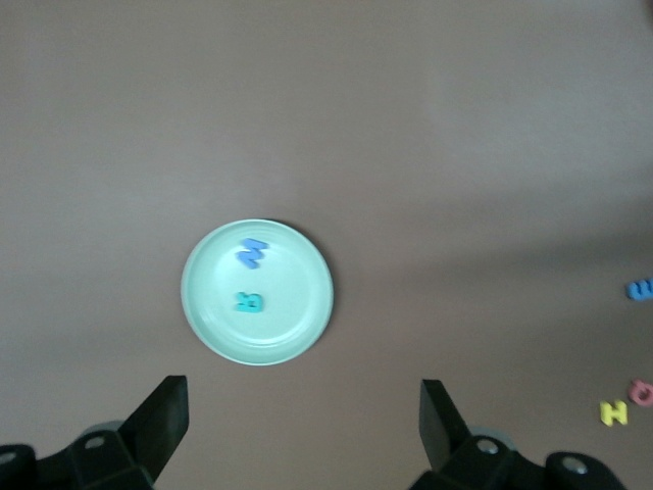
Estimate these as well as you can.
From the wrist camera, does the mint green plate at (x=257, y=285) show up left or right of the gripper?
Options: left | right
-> left
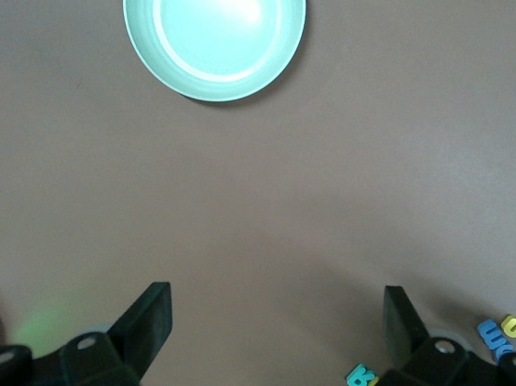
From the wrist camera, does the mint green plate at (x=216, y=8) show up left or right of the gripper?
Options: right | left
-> left
